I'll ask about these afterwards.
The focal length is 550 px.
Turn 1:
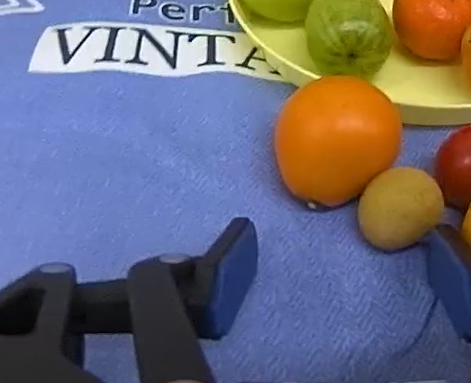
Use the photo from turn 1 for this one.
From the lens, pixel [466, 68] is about 21.0 centimeters away.
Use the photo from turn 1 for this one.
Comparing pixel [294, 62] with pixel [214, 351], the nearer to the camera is pixel [214, 351].
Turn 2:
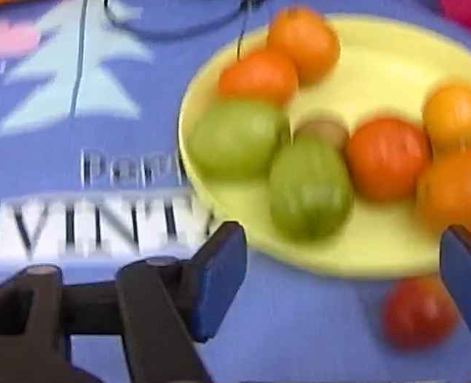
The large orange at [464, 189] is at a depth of 21.1 centimeters.
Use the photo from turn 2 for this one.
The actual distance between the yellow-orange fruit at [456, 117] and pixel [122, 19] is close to 24.4 centimeters.
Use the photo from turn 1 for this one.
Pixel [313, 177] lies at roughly 17.2 centimeters from the camera.
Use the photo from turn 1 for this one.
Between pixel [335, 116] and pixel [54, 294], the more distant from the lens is pixel [335, 116].
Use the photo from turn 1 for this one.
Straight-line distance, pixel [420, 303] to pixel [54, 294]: 10.6 centimeters.
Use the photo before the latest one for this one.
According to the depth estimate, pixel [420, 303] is 15.4 centimeters from the camera.
